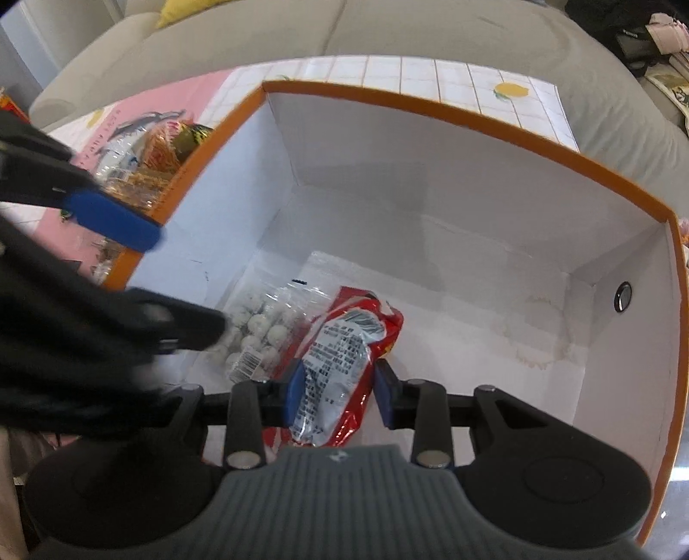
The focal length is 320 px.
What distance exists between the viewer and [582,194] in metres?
0.16

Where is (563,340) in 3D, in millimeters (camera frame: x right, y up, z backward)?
(177, -39, -209)

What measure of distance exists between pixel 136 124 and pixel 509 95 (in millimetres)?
579

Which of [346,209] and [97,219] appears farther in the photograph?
[346,209]

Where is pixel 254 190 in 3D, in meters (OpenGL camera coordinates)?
(-0.068, 0.080, -0.242)

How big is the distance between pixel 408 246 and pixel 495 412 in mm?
193

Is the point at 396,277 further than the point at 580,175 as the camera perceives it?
Yes

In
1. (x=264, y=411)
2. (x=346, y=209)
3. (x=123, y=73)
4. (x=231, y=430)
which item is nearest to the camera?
(x=231, y=430)

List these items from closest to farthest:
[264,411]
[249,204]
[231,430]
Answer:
[231,430] → [264,411] → [249,204]

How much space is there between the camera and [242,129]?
0.20m

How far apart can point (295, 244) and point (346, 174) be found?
0.236 feet

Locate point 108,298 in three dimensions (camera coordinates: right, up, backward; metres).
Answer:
(-0.058, -0.002, -0.066)

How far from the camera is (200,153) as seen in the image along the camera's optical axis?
176 millimetres

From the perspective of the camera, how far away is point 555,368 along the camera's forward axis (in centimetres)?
20.3

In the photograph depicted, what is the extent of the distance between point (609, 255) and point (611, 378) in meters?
0.09

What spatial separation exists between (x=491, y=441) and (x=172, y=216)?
19.4 centimetres

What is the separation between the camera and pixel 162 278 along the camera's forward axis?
0.601 feet

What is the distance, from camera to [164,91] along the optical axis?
0.45 meters

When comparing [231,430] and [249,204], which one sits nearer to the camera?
[231,430]

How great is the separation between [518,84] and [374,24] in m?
0.30

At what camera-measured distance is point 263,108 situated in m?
0.20

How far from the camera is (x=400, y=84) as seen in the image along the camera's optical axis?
0.35 metres

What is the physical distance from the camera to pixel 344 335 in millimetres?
150
